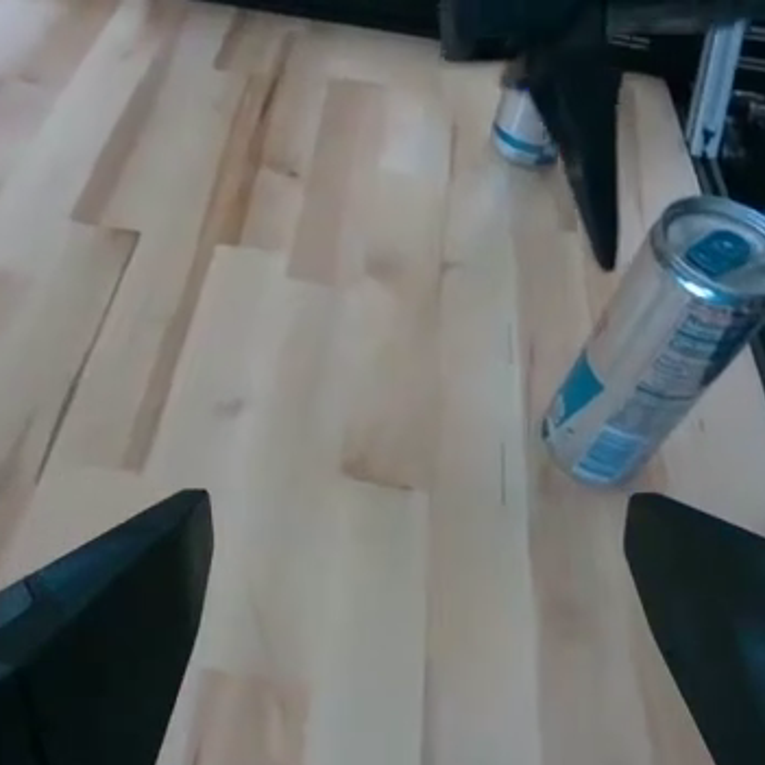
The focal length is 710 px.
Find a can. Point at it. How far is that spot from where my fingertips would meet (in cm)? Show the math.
Where the fingertips would meet: at (422, 523), depth ~ 11.0 cm
Can: at (711, 273), depth ~ 24.7 cm
Ahead = object depth - fingertip depth = 24.7 - 11.0 = 13.7 cm
Right of the fingertips ~ 11.4 cm
Down from the fingertips ~ -6.3 cm
Total distance = sqrt(ahead**2 + right**2 + down**2) = sqrt(13.7**2 + 11.4**2 + (-6.3)**2) = 18.9 cm
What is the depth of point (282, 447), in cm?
33.7
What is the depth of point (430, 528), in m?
0.321
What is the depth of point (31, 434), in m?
0.325
